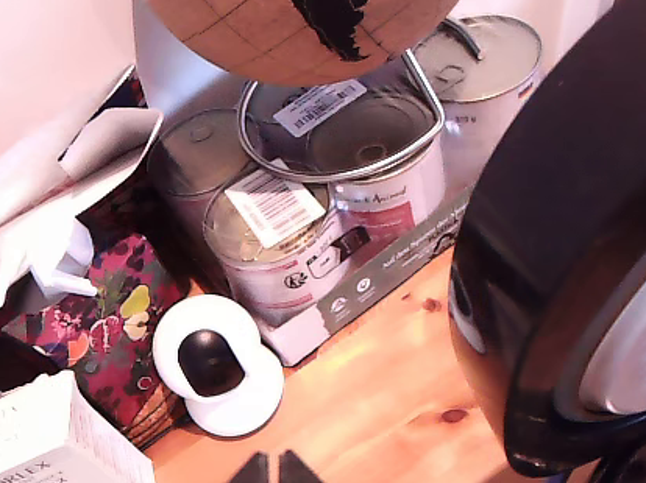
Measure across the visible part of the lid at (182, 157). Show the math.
True span ≈ 8.5 cm
Edge pixels: (148, 167), (237, 143)
Span in the image = √((237 − 148)² + (167 − 143)²) = 92 px
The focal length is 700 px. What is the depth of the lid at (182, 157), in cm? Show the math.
Distance from the camera = focal length × true span ÷ span in the image = 700 × 8.5 ÷ 92 = 64.7 cm
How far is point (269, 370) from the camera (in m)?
0.580
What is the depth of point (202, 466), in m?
0.585
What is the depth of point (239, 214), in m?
0.571
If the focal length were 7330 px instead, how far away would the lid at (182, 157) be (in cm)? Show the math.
Distance from the camera = focal length × true span ÷ span in the image = 7330 × 8.5 ÷ 92 = 677.2 cm
